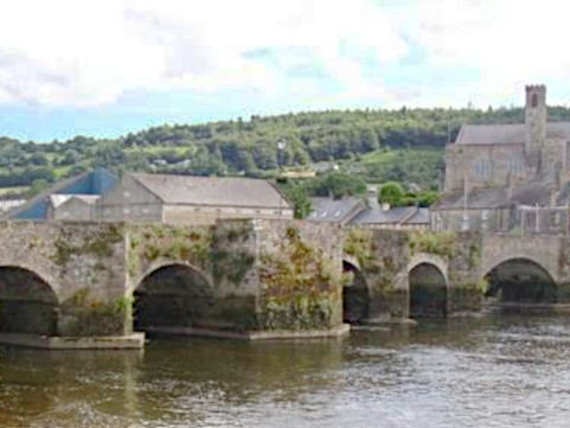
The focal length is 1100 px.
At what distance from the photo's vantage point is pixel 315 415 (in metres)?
21.5

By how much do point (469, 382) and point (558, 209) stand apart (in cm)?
3890

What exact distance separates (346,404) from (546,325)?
20.7 m

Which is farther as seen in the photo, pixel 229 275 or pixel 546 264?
pixel 546 264

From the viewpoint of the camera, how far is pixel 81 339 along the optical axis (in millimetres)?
29346

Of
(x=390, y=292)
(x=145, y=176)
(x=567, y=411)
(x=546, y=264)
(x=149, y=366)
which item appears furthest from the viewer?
(x=145, y=176)

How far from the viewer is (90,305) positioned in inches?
1161

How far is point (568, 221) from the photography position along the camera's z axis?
62448 mm

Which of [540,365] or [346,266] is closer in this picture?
[540,365]

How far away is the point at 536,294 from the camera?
51119 mm

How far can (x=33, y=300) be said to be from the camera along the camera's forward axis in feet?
99.3

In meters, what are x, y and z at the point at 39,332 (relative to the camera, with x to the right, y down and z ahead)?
(-6.70, 3.24, 30.06)

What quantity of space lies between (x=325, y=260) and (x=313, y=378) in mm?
8843

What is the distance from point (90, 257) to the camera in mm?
29444

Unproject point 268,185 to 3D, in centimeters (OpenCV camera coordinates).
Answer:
(-117, -201, 7793)

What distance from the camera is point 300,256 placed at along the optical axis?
33764 mm

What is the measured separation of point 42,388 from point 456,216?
49.1 m

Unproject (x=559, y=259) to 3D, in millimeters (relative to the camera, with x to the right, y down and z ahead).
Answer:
(12580, 2061, 50793)

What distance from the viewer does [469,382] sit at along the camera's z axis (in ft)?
85.8

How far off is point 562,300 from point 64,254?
2827cm

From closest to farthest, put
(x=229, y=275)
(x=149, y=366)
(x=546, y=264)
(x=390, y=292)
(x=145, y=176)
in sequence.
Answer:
(x=149, y=366), (x=229, y=275), (x=390, y=292), (x=546, y=264), (x=145, y=176)

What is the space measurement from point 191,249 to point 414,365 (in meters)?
7.87
